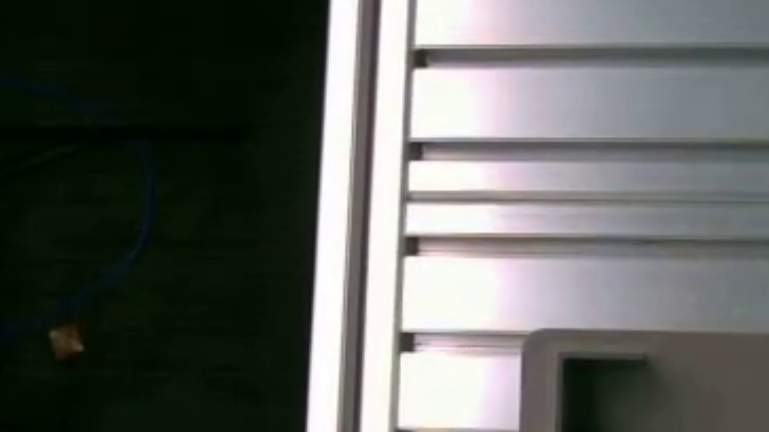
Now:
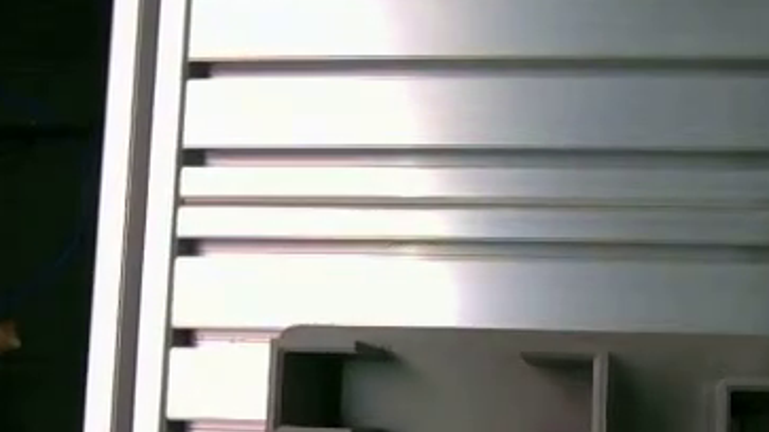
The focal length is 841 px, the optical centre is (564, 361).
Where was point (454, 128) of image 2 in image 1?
[704, 121]
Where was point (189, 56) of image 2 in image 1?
[415, 43]
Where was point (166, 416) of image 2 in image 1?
[397, 425]
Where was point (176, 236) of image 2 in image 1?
[404, 234]
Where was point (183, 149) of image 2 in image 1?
[409, 142]
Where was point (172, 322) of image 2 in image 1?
[402, 326]
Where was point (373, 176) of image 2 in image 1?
[618, 172]
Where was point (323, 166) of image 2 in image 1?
[562, 161]
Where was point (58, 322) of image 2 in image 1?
[124, 327]
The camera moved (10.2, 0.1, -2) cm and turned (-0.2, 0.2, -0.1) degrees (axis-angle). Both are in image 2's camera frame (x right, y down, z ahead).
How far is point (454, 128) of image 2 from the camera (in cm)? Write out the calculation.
In image 1: (704, 121)
Lens distortion: small
Without the rotation = (704, 121) rotated by (0.2, -0.2, 0.1) degrees = (702, 118)
Shift in x = 702 - 454 = 248 px
Pixels from centre = 702 - 564 = 138 px
Depth = (focal length * move right - pixels from centre * move ahead) / shift = (841 * 10.2 - 138 * (-2)) / 248 = (8578.2 - (-276)) / 248 = 8854.2 / 248 = 35.7 cm
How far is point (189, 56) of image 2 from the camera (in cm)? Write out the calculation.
In image 1: (415, 43)
Lens distortion: small
Without the rotation = (415, 43) rotated by (0.2, -0.2, 0.1) degrees = (412, 39)
Shift in x = 412 - 189 = 223 px
Pixels from centre = 412 - 564 = -152 px
Depth = (focal length * move right - pixels from centre * move ahead) / shift = (841 * 10.2 - (-152) * (-2)) / 223 = (8578.2 - 304) / 223 = 8274.2 / 223 = 37.1 cm
